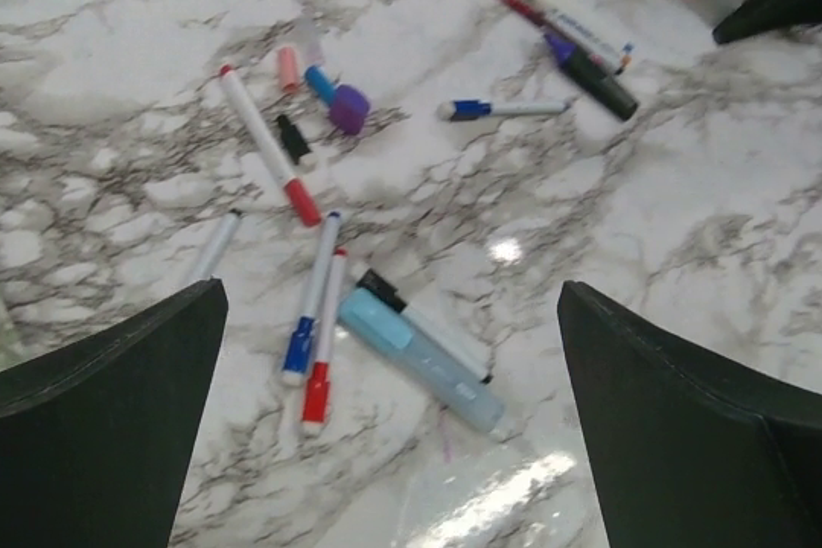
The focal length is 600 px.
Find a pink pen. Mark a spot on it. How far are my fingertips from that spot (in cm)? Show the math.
Where the fingertips would meet: pixel (391, 295), depth ≈ 14.9 cm
Pink pen: pixel (318, 384), depth ≈ 33.7 cm
Ahead = object depth - fingertip depth = 33.7 - 14.9 = 18.8 cm
Right of the fingertips ≈ -4.9 cm
Down from the fingertips ≈ 7.4 cm
Total distance = √(ahead² + right² + down²) = √(18.8² + (-4.9)² + 7.4²) = 20.8 cm
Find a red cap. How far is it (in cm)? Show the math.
Pixel: (296, 191)
Opposite edges: (289, 181), (315, 224)
Size in the image = √((315 - 289)² + (224 - 181)²) = 50 px
Physical size ≈ 3.2 cm
Depth = focal length · physical size / size in the image = 600 · 3.2 / 50 = 38.4 cm
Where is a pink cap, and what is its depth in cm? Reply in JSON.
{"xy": [288, 79], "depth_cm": 40.4}
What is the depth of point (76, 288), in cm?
32.7
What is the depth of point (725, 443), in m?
0.071
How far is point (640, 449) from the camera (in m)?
0.098
